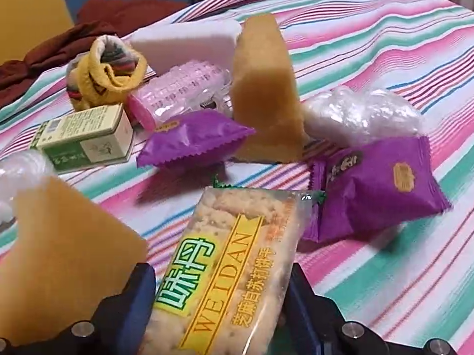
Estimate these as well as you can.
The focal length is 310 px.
(1) In the image, does the cracker packet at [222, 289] appear up or down from the tan sponge block at [263, 93]?
Solution: Down.
(2) Is the width of the tan sponge block at [263, 93] greater than 0.6 inches? Answer yes or no.
Solution: Yes.
